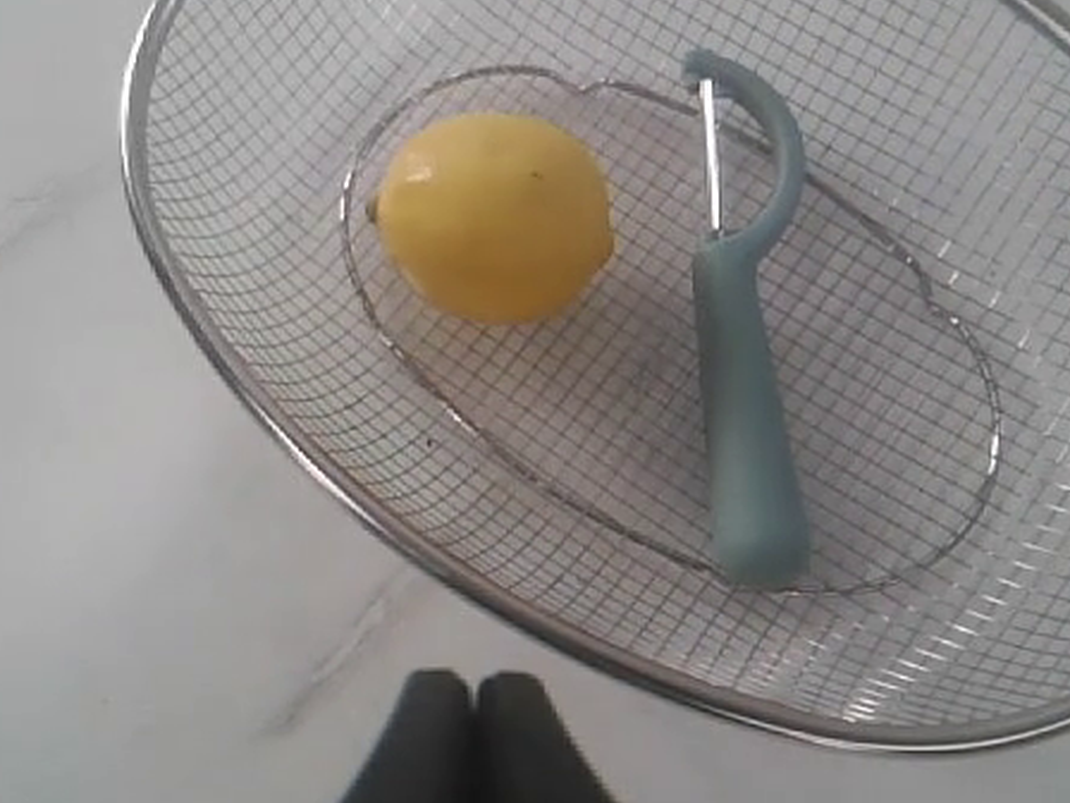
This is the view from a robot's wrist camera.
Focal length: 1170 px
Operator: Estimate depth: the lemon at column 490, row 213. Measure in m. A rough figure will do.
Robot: 0.30
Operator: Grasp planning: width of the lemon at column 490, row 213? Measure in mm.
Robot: 61
